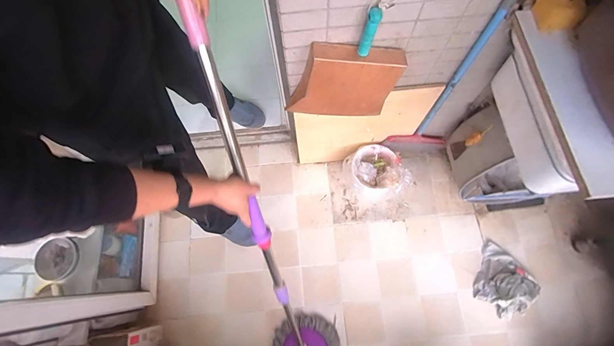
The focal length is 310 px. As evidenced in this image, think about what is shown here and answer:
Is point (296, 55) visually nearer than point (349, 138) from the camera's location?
Yes

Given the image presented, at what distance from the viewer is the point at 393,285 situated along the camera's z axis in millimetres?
1172

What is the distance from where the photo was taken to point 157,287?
119.0cm

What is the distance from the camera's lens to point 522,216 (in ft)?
4.204

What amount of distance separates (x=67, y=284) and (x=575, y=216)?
1790 millimetres

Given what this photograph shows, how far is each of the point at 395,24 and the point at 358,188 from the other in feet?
2.061

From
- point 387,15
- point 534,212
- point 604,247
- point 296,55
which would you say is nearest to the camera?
point 387,15

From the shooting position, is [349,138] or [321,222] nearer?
[349,138]

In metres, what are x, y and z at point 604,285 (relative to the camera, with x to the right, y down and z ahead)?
(1.054, 0.399, 1.089)

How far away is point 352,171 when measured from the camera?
116.0cm

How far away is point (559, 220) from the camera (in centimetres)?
122.9

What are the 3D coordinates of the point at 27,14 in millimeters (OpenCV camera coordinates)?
(-234, -132, 257)

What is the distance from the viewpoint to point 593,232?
1.146 m

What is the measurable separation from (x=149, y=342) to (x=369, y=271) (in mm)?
817

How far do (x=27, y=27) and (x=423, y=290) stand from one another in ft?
4.151

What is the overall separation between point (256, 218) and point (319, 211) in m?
0.643

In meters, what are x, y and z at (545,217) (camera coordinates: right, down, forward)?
(0.976, 0.181, 1.258)

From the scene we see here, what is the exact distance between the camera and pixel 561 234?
121.6cm

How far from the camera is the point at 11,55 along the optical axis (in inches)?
9.99

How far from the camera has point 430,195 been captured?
1.302 meters

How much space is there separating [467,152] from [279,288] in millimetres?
732

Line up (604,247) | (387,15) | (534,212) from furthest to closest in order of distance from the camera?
(534,212) > (604,247) > (387,15)

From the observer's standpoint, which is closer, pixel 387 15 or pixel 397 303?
pixel 387 15
